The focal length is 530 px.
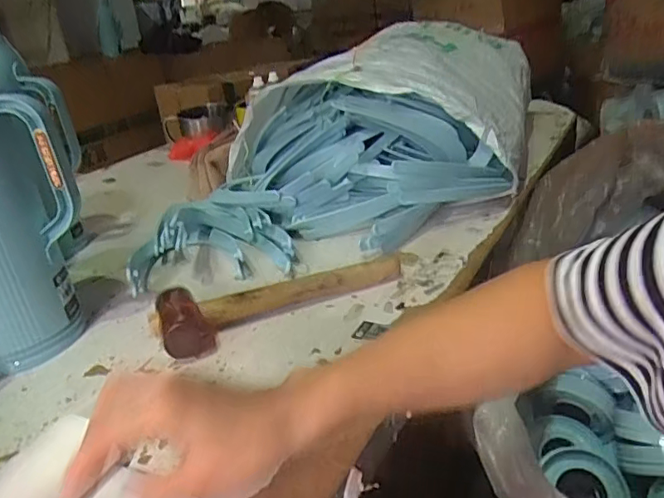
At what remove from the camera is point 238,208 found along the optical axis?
849mm

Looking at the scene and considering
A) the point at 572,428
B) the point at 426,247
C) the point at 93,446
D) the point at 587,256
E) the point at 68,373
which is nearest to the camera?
the point at 93,446

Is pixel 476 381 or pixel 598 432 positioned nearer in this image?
pixel 476 381

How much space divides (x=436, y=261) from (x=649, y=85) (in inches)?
55.72

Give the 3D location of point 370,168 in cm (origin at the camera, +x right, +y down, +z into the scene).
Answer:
(5.6, -11.7, 77.8)

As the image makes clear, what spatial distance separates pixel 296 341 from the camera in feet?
1.777

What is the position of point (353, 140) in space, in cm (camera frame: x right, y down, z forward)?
(3.5, -17.7, 87.3)

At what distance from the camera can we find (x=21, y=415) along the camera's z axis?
490mm

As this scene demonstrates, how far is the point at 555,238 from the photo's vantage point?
0.873 metres

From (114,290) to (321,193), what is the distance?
12.40 inches

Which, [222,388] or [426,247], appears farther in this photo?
[426,247]

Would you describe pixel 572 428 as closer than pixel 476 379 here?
No

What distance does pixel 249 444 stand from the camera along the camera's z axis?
1.015 ft

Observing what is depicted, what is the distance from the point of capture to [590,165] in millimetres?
910

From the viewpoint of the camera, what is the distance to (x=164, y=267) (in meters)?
0.745

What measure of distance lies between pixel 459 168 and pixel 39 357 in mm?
555

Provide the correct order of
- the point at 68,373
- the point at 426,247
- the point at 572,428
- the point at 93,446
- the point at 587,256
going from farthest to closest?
1. the point at 572,428
2. the point at 426,247
3. the point at 68,373
4. the point at 587,256
5. the point at 93,446

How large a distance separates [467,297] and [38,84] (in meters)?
0.640

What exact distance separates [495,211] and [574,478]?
0.427m

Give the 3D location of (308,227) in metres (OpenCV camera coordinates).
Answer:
(-0.034, -0.032, 0.776)

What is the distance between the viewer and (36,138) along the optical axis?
509mm

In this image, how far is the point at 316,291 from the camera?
1.959 ft

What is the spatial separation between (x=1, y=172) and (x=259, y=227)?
1.085ft
